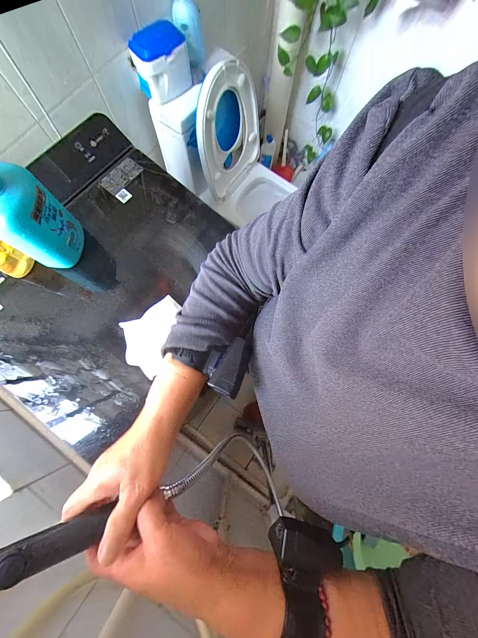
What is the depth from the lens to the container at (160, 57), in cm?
74.3
